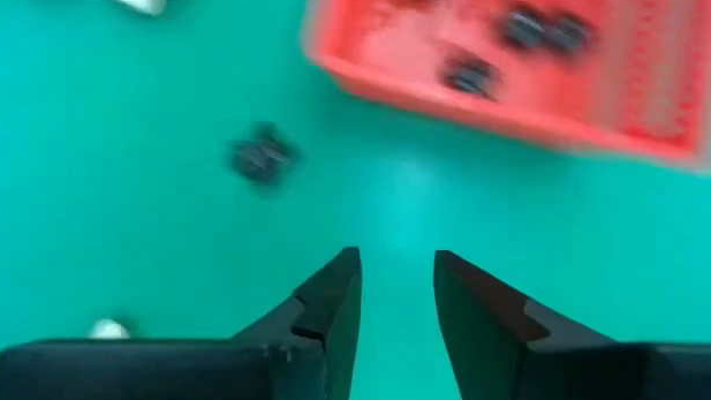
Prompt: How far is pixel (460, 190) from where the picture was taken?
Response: 17.9 centimeters

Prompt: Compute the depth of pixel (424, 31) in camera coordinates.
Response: 17.6 centimeters

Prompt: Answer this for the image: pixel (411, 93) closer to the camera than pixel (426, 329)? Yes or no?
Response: yes

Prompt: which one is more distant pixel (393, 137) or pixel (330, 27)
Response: pixel (393, 137)

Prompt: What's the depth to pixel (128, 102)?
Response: 16.3 centimeters

